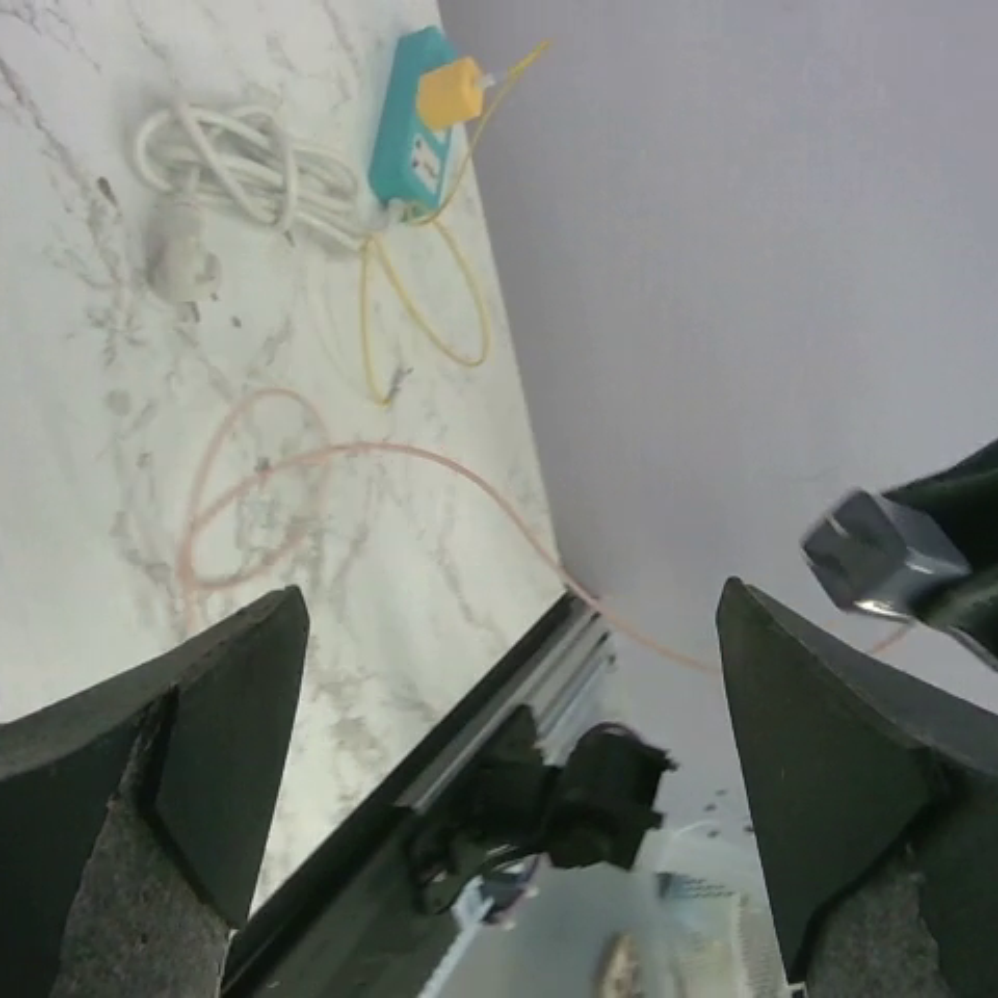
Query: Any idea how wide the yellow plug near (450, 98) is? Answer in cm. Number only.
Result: 5.4
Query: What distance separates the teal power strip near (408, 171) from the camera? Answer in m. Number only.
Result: 0.591
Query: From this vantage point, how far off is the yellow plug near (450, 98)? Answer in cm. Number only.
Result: 60.0
